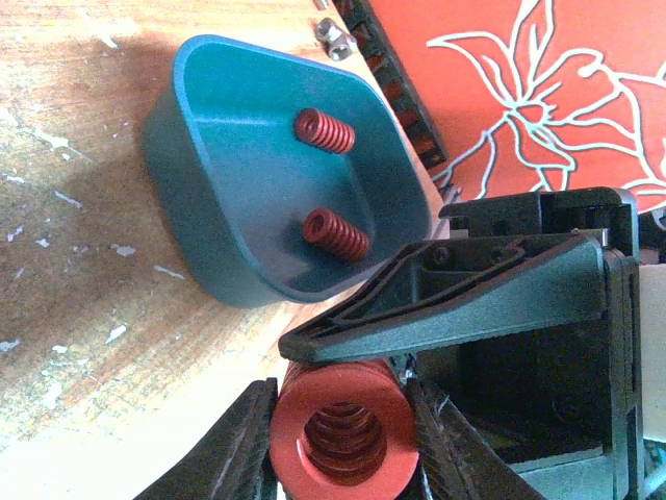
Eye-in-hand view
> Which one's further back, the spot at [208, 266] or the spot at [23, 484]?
the spot at [208, 266]
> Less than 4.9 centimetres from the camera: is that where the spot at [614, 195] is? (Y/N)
N
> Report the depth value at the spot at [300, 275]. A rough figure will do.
31 centimetres
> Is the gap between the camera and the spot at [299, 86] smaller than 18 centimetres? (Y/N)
N
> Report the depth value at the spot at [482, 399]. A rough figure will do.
14 centimetres
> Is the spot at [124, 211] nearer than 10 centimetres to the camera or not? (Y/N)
N
